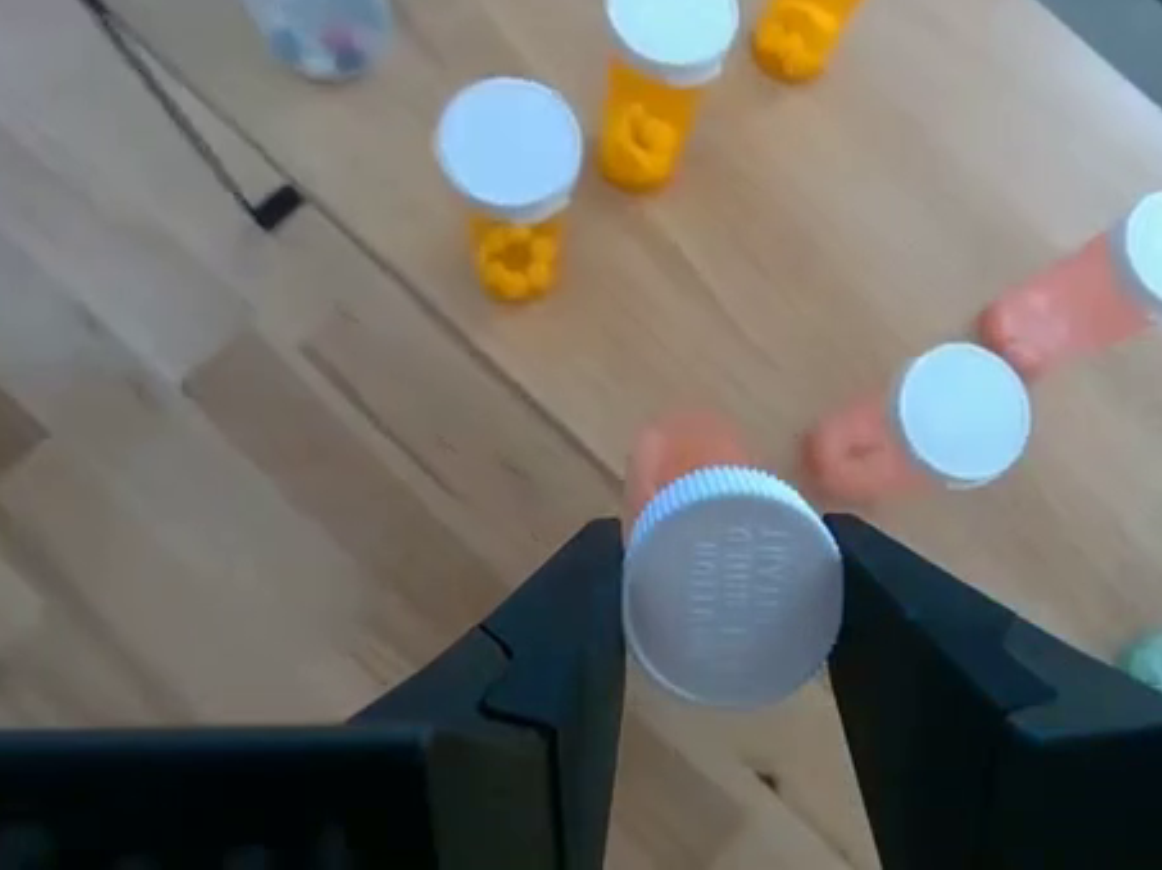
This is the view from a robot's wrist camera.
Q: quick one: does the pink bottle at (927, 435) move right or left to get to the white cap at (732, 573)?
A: left
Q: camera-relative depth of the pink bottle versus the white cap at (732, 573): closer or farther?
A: farther
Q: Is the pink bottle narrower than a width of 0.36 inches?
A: no
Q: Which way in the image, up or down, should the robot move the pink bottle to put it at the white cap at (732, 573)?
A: down
